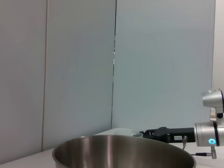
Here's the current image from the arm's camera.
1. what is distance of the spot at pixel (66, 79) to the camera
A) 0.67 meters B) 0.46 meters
A
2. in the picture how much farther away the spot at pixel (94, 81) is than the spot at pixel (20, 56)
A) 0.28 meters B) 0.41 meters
A
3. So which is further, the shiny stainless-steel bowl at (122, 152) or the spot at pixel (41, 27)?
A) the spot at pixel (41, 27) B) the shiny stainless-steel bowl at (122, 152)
A
